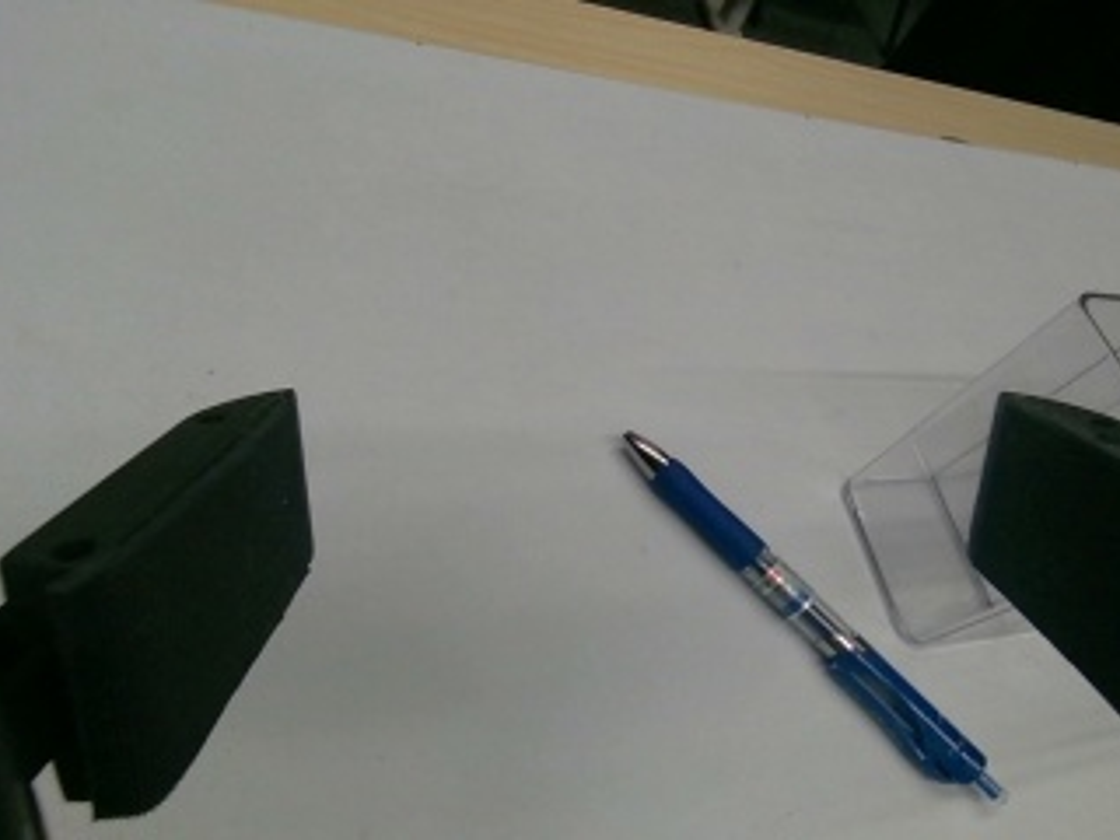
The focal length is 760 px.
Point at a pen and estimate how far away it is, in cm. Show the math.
Position in the image: (929, 740)
Endpoints: (624, 435), (988, 799)
Size in the image = √((988 - 624)² + (799 - 435)²) = 515 px
Physical size ≈ 15.2 cm
Distance from the camera = focal length × physical size / size in the image = 760 × 15.2 / 515 = 22.4 cm
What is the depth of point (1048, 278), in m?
0.386
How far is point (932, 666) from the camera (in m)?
0.240
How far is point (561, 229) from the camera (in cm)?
28.9
